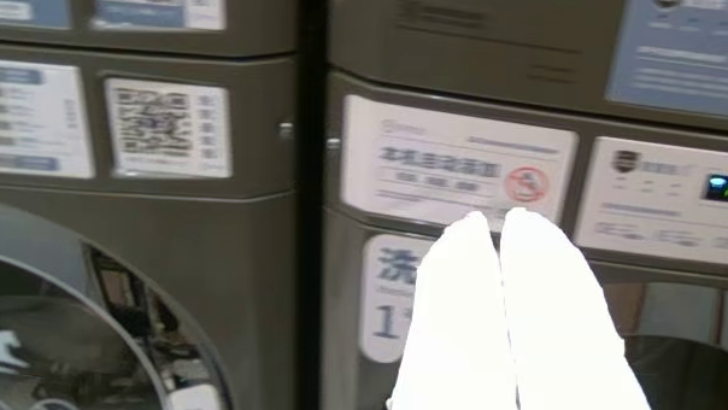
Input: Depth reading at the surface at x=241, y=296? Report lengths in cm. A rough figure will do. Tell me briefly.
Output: Depth: 81 centimetres.
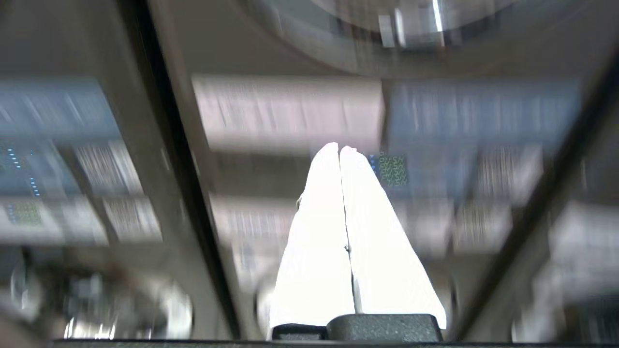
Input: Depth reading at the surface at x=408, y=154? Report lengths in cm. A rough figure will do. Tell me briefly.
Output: Depth: 53 centimetres.
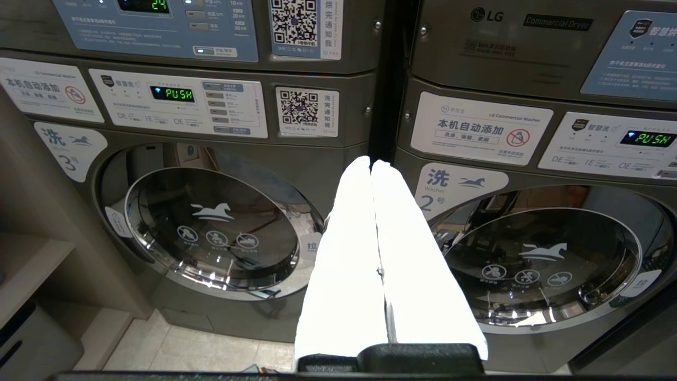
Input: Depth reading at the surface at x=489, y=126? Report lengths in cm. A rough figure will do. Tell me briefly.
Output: Depth: 54 centimetres.
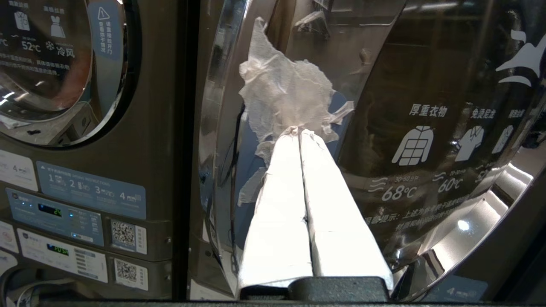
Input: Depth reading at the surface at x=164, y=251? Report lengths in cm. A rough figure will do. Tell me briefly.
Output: Depth: 73 centimetres.
